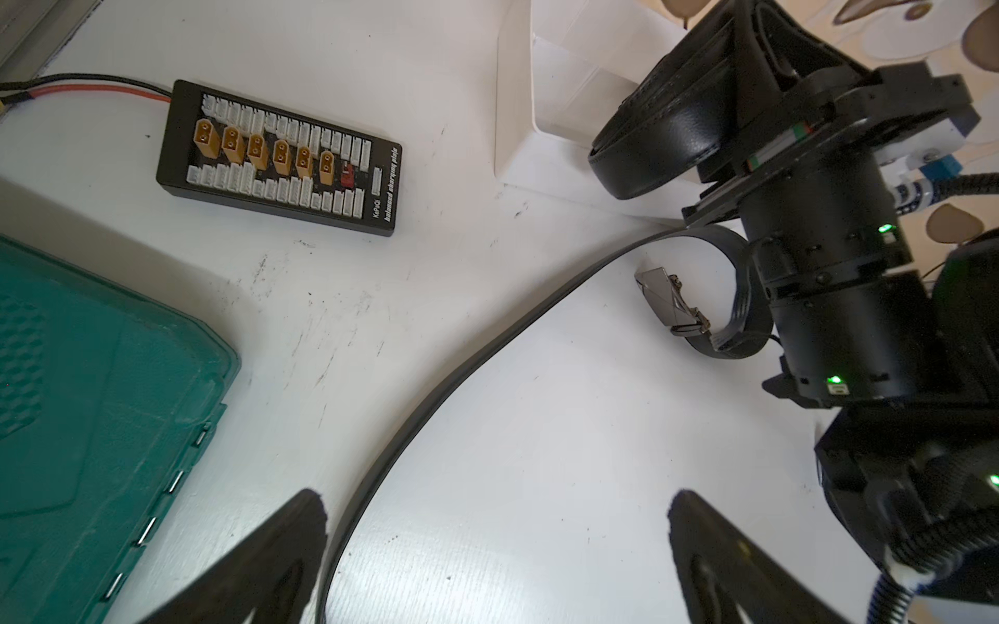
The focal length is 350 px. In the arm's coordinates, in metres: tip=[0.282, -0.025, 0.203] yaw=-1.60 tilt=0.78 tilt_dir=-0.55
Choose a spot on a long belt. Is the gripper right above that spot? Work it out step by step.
Long belt: pixel (414, 419)
Where the gripper would land: (387, 427)
Gap right in the image ≈ 0.017 m
Gap up in the image ≈ 0.006 m
Image right, in the arm's axes = (cos(yaw), sin(yaw)) = (cos(-1.60), sin(-1.60)) = (-0.029, -1.000)
Image up, in the arm's axes = (-sin(yaw), cos(yaw)) = (1.000, -0.029)
Move = gap right × image right + gap up × image up = 0.017 × (-0.029, -1.000) + 0.006 × (1.000, -0.029) = (0.006, -0.017) m
New position = tip + move = (0.282, -0.025) + (0.006, -0.017) = (0.288, -0.042) m
Length of the move = √(0.006² + (-0.017)²) = 0.018 m
Lined up (within 0.02 m)? 0.018 < 0.02, so yes
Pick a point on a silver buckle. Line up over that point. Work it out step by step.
Silver buckle: pixel (670, 302)
Where the gripper would land: (387, 427)
Gap right in the image ≈ 0.273 m
Gap up in the image ≈ 0.106 m
Image right, in the arm's axes = (cos(yaw), sin(yaw)) = (cos(-1.60), sin(-1.60)) = (-0.029, -1.000)
Image up, in the arm's axes = (-sin(yaw), cos(yaw)) = (1.000, -0.029)
Move = gap right × image right + gap up × image up = 0.273 × (-0.029, -1.000) + 0.106 × (1.000, -0.029) = (0.098, -0.276) m
New position = tip + move = (0.282, -0.025) + (0.098, -0.276) = (0.380, -0.301) m
Length of the move = √(0.098² + (-0.276)²) = 0.293 m
Lined up before the move (within 0.02 m)? 0.293 ≥ 0.02, so no
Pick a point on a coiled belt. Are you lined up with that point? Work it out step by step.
Coiled belt: pixel (662, 138)
Where the gripper would land: (387, 427)
Gap right in the image ≈ 0.124 m
Gap up in the image ≈ 0.164 m
Image right, in the arm's axes = (cos(yaw), sin(yaw)) = (cos(-1.60), sin(-1.60)) = (-0.029, -1.000)
Image up, in the arm's axes = (-sin(yaw), cos(yaw)) = (1.000, -0.029)
Move = gap right × image right + gap up × image up = 0.124 × (-0.029, -1.000) + 0.164 × (1.000, -0.029) = (0.160, -0.129) m
New position = tip + move = (0.282, -0.025) + (0.160, -0.129) = (0.442, -0.154) m
Length of the move = √(0.160² + (-0.129)²) = 0.206 m
Lined up (within 0.02 m)? 0.206 ≥ 0.02, so no
